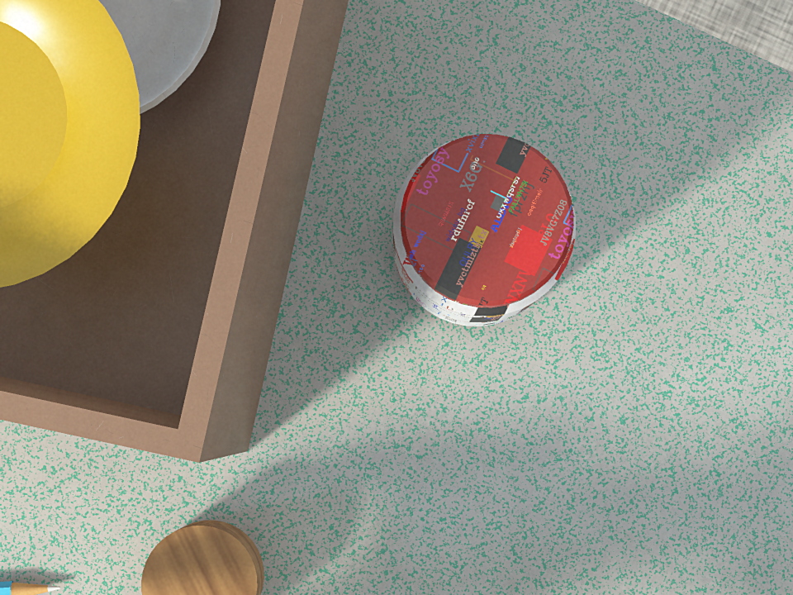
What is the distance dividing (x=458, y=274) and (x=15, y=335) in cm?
23.8

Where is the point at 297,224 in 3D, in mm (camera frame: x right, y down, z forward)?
(-50, -37, 687)

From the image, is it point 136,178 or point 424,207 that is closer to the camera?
point 424,207

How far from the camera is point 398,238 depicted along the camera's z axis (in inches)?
24.15

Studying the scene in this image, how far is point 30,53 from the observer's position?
568 millimetres

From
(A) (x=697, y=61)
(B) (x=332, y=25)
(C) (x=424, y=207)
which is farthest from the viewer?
(A) (x=697, y=61)

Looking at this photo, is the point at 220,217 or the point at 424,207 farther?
the point at 220,217

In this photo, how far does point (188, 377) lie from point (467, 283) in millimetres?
168

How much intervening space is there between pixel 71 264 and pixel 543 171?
24.8 cm

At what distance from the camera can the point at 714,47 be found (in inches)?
27.53

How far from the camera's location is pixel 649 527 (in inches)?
26.69

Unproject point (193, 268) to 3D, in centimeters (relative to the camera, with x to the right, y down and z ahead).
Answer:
(-10.2, -1.4, 68.6)

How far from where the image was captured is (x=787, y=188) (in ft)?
2.273

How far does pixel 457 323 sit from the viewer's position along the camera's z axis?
0.677 meters

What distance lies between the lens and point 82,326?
26.90 inches

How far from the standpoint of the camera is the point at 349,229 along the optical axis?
2.267 feet

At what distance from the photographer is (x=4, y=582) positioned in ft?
2.197

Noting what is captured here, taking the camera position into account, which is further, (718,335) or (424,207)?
(718,335)

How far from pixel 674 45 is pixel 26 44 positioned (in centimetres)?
32.7

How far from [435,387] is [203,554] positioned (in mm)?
141

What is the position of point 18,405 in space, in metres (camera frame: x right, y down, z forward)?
(-0.143, 0.041, 0.513)

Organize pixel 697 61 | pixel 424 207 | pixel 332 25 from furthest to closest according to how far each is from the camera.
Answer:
1. pixel 697 61
2. pixel 332 25
3. pixel 424 207

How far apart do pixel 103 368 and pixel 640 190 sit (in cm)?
28.6
